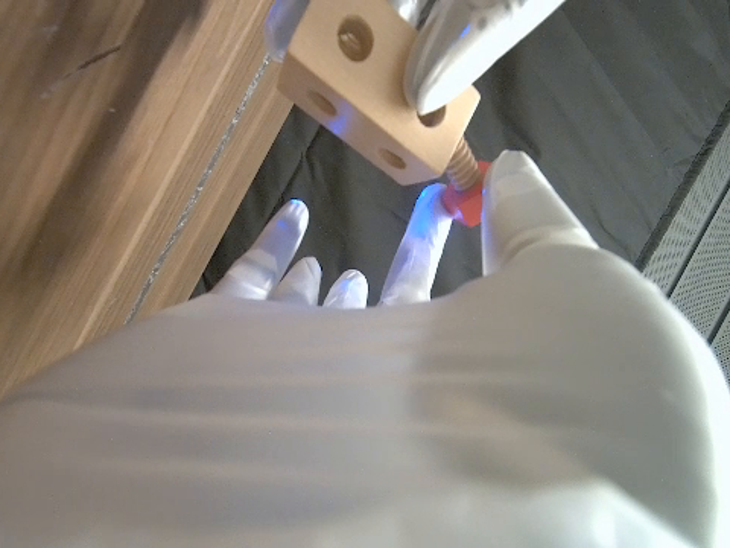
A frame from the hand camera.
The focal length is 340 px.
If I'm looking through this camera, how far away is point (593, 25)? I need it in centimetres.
70.0
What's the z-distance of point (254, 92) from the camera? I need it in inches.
12.4
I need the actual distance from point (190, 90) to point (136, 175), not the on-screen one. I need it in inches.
2.2
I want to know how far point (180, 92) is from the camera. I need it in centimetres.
18.6
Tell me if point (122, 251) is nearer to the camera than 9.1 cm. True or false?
False
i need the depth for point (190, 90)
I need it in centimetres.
19.6
